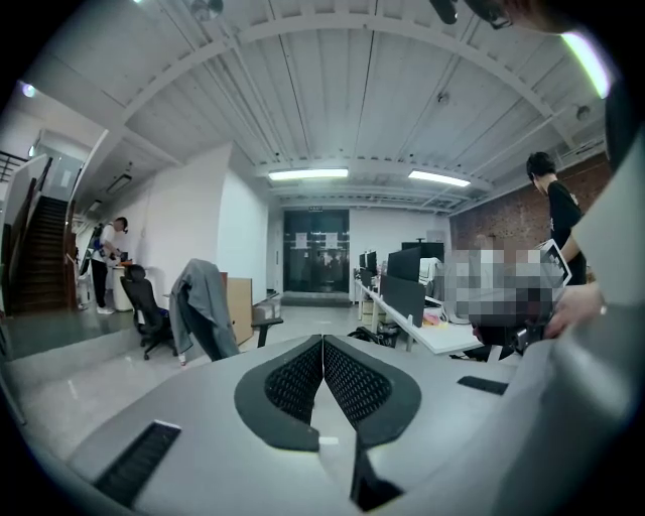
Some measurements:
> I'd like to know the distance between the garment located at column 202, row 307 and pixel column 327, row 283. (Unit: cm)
It comes to 382.7 centimeters.
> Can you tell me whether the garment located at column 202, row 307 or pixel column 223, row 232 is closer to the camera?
The garment located at column 202, row 307 is closest.
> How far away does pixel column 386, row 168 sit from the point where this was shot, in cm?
230.9 centimeters, roughly.
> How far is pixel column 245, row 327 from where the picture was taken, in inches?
Looks like 77.7 inches.
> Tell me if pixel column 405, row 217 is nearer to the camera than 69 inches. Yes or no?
No.
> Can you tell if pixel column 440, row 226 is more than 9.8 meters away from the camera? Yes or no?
No.
